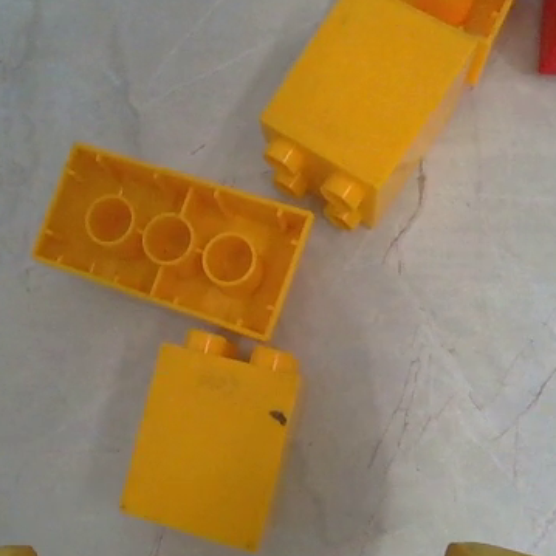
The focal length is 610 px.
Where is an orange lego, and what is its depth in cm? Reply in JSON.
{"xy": [468, 2], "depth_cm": 14.2}
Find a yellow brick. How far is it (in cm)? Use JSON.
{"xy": [372, 90], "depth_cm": 13.1}
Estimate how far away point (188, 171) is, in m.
0.170
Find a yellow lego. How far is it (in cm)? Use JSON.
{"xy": [217, 425], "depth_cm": 13.0}
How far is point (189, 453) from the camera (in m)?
0.130
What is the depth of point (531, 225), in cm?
15.2
